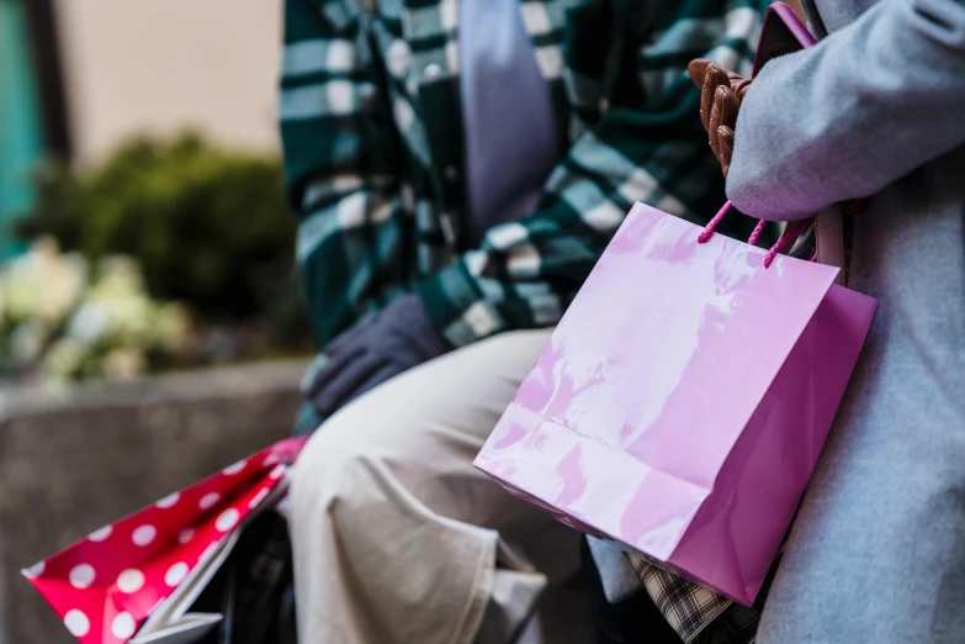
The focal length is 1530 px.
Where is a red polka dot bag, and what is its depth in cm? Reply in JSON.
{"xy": [162, 555], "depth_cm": 137.6}
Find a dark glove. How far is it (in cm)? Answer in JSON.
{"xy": [372, 354], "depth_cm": 149.5}
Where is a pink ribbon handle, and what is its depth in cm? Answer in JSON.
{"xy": [757, 232], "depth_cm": 115.1}
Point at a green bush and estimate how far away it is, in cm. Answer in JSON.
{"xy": [181, 225], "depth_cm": 302.8}
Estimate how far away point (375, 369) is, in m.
1.496
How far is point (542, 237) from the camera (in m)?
1.451
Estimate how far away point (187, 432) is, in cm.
240.7
